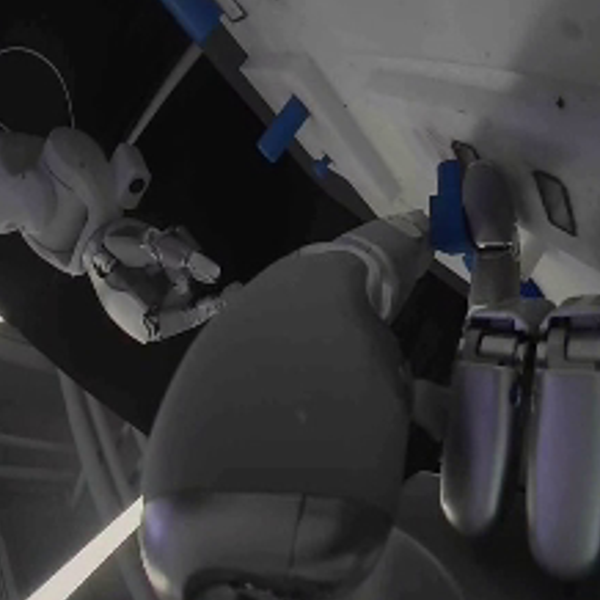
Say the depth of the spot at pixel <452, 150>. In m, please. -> 0.123 metres
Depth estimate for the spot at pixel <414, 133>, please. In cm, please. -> 14.1 centimetres
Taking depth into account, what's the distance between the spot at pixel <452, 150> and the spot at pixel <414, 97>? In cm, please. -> 2.1 centimetres
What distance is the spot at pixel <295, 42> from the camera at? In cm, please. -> 19.9 centimetres
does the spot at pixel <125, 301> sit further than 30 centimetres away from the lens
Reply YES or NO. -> YES
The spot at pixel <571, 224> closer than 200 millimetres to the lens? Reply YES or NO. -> YES
